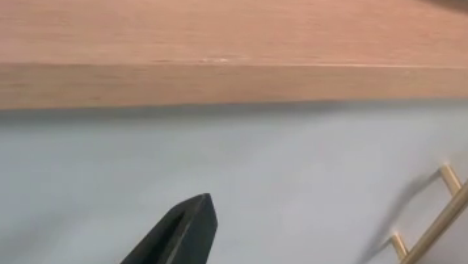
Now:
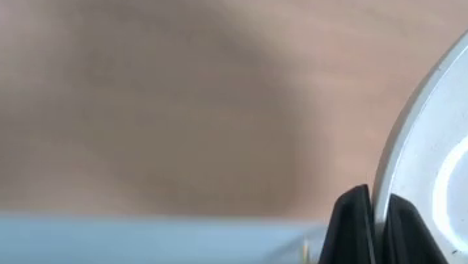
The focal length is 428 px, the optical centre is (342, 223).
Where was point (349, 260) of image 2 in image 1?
on the gripper
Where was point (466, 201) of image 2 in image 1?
out of view
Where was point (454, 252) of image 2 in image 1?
out of view
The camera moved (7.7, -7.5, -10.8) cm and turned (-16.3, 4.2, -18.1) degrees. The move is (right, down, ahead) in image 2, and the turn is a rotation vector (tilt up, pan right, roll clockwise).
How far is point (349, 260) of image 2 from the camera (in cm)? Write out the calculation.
Same point in image 1: it moves with the camera, so can't triangulate
Depth by eye: about 9.1 cm
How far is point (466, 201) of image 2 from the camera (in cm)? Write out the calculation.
Same point in image 1: out of view, so can't triangulate
Depth by eye: about 16.3 cm
